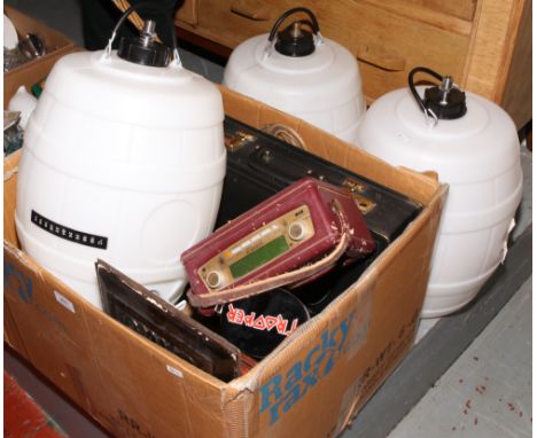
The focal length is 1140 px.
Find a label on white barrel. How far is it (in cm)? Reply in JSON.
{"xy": [69, 232], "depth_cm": 173.9}
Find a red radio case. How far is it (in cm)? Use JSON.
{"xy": [278, 237], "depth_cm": 172.8}
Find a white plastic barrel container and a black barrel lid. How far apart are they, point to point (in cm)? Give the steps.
White plastic barrel container: pixel (121, 167), depth ≈ 167.7 cm
Black barrel lid: pixel (145, 48), depth ≈ 173.7 cm
Gap in the image plane ≈ 18.7 cm
Depth gap = 173.7 − 167.7 = 6.0 cm
Distance = √(gap in the image plane² + depth gap²) = √(18.7² + 6.0²) = 19.6 cm
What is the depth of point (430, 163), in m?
1.96
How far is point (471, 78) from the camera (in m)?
2.26
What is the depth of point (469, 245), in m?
2.04
